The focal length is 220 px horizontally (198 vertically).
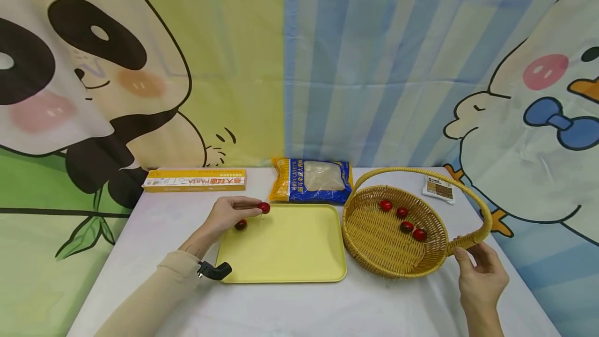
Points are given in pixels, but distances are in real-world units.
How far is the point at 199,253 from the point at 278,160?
0.37m

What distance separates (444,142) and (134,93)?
886mm

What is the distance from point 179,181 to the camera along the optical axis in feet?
2.07

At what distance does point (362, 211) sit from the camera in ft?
2.06

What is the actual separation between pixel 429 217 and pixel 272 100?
0.53 metres

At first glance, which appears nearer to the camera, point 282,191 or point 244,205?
point 244,205

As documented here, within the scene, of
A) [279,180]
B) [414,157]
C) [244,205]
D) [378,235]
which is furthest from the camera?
[414,157]

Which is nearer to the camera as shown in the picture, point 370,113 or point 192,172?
point 370,113

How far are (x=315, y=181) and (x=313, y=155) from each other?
0.10 metres

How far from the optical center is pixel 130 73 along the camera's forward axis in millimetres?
475

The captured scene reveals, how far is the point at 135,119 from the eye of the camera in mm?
546

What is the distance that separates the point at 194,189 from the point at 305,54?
49.4 centimetres

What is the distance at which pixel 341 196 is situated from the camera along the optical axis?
63.8cm

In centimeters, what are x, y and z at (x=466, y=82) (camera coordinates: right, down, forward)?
(42.1, -24.7, 56.2)

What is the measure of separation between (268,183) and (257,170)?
0.188 ft

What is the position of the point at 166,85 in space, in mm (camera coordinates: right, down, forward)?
(-303, -209, 493)

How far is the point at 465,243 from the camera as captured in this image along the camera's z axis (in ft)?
1.44

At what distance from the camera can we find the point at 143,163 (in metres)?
0.68

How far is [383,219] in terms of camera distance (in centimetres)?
62.0

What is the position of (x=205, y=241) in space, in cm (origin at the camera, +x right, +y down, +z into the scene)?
(-19.0, 15.9, 43.2)

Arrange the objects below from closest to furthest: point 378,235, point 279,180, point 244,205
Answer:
point 244,205, point 378,235, point 279,180

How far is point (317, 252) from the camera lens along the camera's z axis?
1.770ft

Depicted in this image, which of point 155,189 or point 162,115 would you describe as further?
point 155,189
